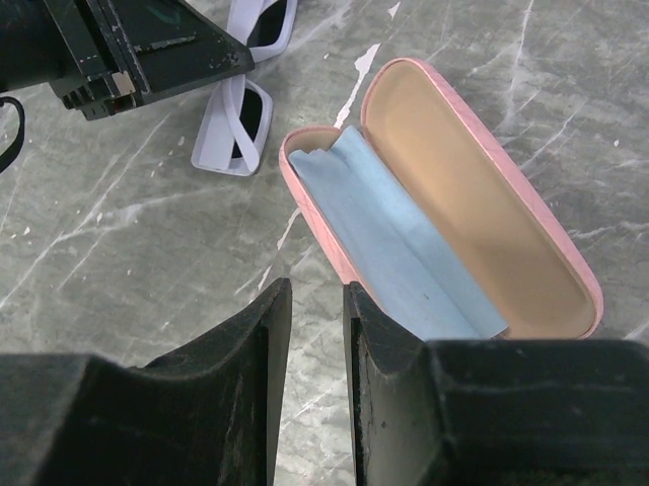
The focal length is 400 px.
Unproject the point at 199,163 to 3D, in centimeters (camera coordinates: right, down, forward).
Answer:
(-8.4, -4.8, 25.1)

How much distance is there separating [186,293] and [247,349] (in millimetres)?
195

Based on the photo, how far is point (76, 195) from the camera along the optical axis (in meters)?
0.29

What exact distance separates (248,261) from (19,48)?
151 mm

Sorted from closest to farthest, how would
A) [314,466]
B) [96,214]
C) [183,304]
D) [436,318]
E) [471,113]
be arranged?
1. [471,113]
2. [436,318]
3. [314,466]
4. [183,304]
5. [96,214]

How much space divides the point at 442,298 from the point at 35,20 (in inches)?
8.71

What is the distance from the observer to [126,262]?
10.90 inches

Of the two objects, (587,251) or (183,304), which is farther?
(183,304)

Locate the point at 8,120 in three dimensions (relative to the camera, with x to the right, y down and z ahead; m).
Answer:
(-0.262, -0.097, 0.320)

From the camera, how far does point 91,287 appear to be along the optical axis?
28.2cm

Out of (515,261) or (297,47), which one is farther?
(297,47)

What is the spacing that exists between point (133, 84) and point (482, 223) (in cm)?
18.8

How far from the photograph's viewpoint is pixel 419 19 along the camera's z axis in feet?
0.80

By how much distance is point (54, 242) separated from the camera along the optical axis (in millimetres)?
295

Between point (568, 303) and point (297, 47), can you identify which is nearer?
point (568, 303)

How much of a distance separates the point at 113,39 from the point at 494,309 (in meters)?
0.22

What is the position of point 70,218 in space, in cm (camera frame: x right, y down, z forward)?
(-19.5, -1.6, 29.4)

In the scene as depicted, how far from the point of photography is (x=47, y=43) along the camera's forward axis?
166 mm

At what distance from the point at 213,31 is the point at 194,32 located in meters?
0.01

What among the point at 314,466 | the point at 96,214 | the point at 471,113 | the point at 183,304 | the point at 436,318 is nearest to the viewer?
the point at 471,113

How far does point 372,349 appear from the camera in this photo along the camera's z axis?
0.08 m

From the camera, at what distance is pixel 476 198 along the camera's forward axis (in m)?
0.21

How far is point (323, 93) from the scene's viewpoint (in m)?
0.26
